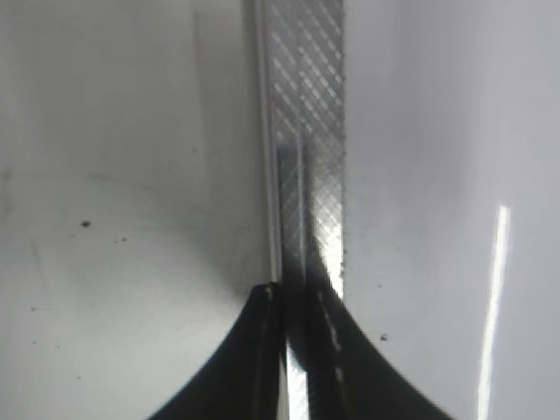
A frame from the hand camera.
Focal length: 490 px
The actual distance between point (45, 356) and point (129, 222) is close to 4.1 centimetres.
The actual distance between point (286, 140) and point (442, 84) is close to 3.7 centimetres.
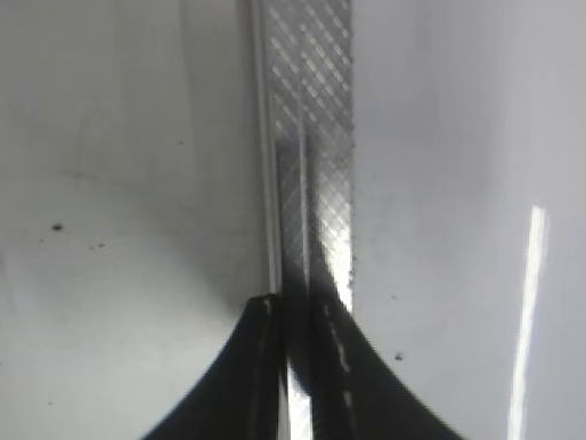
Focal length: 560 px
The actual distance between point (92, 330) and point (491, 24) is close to 10.2 centimetres.
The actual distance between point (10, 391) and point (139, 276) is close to 3.8 centimetres.
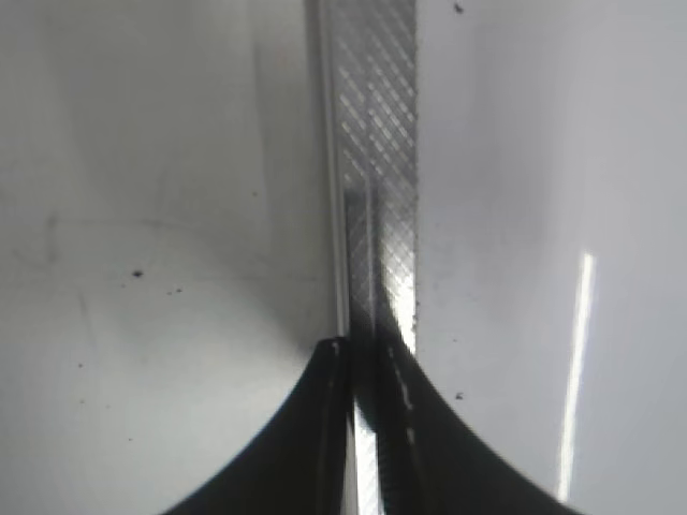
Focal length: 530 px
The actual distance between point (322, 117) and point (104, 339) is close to 6.6 centimetres.
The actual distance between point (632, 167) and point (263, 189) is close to 8.1 centimetres.
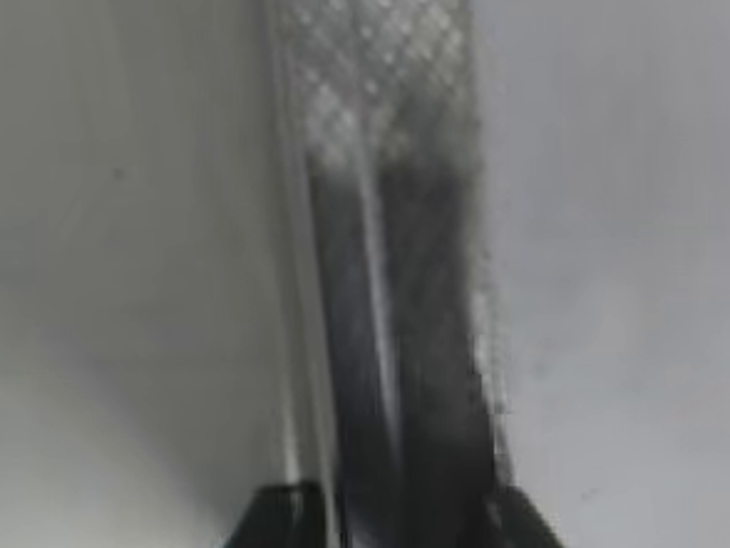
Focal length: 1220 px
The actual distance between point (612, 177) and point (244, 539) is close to 4.7 centimetres.
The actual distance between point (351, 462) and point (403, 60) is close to 3.8 centimetres.
